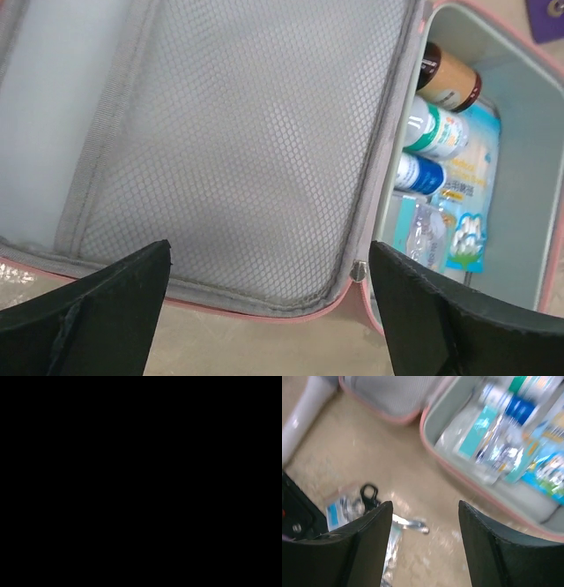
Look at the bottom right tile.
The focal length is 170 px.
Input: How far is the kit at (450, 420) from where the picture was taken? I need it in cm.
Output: 27.6 cm
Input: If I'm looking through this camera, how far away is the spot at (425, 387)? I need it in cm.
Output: 22.8 cm
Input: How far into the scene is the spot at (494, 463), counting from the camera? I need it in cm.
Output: 23.7 cm
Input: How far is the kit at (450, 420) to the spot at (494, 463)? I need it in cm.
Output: 9.9 cm
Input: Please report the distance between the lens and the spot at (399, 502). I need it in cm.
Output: 30.0 cm
